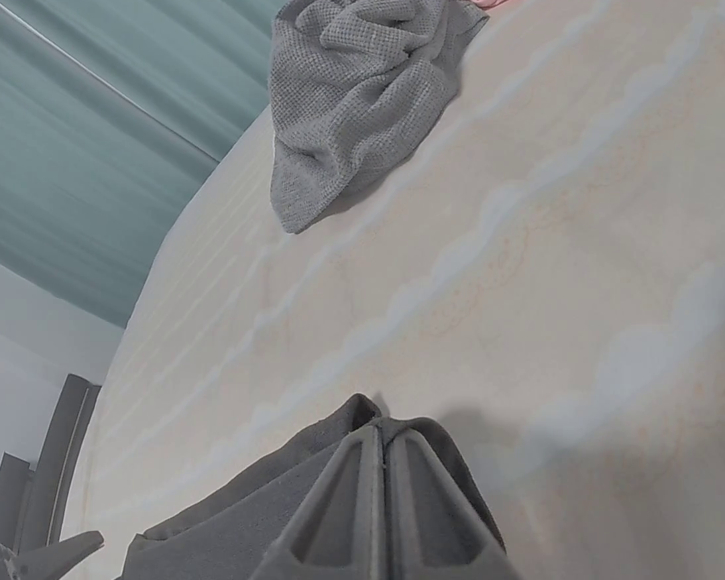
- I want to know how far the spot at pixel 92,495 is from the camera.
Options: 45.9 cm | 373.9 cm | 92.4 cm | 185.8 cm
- 45.9 cm
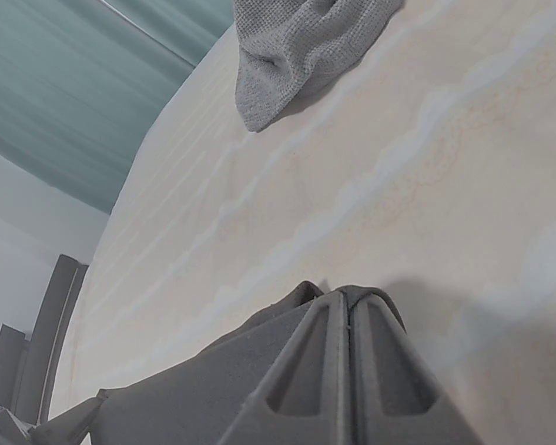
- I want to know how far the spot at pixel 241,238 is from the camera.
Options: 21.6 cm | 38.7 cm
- 21.6 cm
